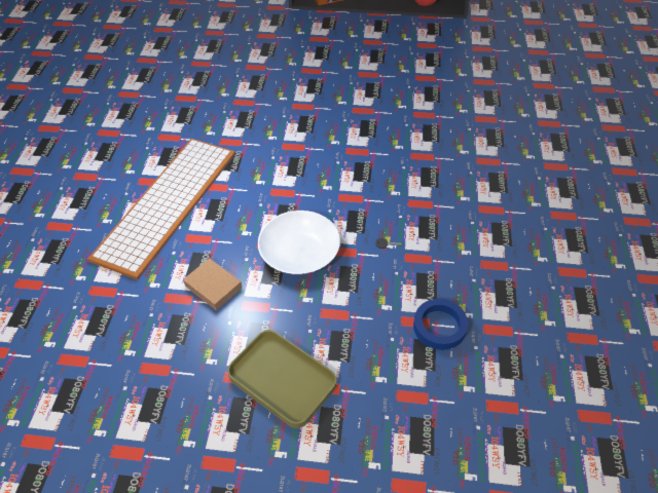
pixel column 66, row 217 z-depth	146 centimetres
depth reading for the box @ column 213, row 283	130 centimetres
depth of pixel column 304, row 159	158 centimetres
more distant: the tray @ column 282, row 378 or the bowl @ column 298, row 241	the bowl
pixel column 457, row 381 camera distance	118 centimetres
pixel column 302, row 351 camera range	120 centimetres
